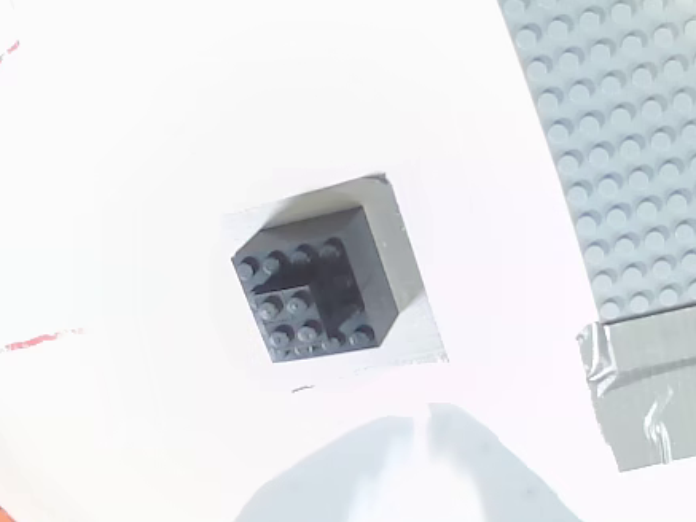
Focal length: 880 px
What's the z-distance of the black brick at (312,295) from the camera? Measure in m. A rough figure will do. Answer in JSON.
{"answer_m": 0.21}
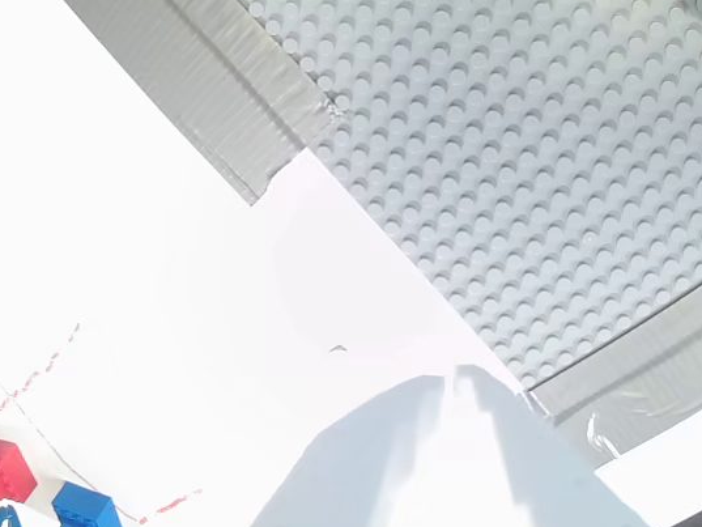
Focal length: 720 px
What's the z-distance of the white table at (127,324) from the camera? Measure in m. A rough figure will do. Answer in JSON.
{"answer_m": 0.28}
